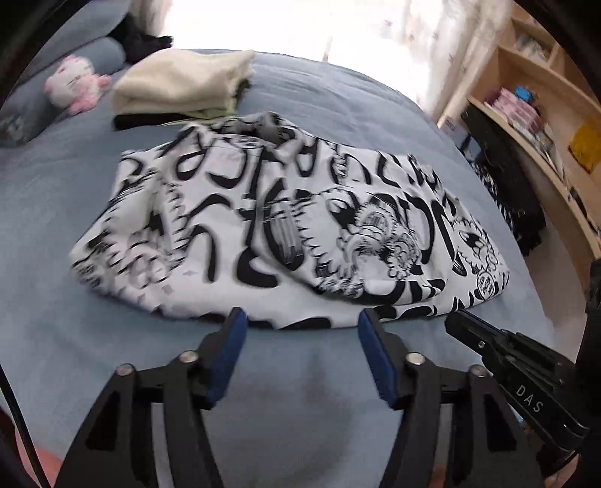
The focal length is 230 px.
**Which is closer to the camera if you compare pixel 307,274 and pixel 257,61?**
pixel 307,274

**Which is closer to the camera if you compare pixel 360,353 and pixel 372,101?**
pixel 360,353

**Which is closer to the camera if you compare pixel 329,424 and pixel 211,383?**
pixel 211,383

